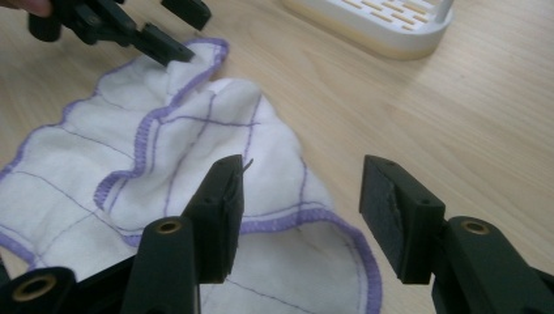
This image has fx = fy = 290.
Which one is more distant from the lens: the cloth at <195, 131> or the rack at <384, 26>?

the rack

How far off is the point at <252, 123> from whoever took this picture, in meters? A rough figure will do.

0.20 m

Please tell me the depth of the point at <420, 158> as seen from the camera. Report lengths in meters. A rough figure will do.

0.19 m

What distance is the point at <237, 123> from the camera at, in meters? A rough figure will do.

0.20 m

